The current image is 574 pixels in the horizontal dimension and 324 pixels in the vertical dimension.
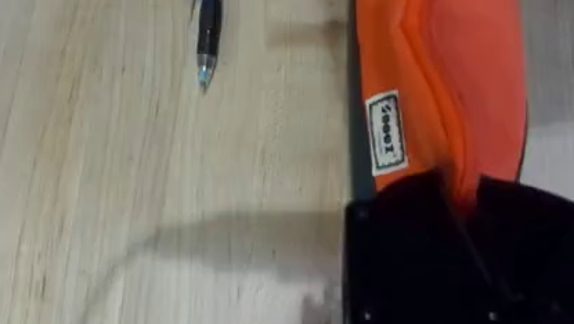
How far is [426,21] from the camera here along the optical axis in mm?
186

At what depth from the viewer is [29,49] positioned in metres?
0.298

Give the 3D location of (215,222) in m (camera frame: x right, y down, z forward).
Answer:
(-0.037, 0.031, 0.269)

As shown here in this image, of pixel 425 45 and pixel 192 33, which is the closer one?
pixel 425 45

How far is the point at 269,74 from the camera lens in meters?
0.283

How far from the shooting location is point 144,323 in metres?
0.261

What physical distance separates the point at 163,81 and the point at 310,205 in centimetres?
10.8

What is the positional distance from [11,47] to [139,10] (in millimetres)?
74

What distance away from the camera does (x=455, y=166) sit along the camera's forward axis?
0.166 meters

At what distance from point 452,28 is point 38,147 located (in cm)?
22.4

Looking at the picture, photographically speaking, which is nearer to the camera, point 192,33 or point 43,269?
point 43,269

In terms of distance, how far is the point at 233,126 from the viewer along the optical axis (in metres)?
0.279

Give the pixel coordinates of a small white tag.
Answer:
(387,136)

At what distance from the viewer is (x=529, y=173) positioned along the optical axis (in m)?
0.259

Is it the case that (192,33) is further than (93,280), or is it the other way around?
(192,33)

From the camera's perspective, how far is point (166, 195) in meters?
0.274

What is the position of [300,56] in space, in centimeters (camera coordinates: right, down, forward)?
(0.8, -6.0, 28.4)

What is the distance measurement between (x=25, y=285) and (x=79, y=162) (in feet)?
0.218
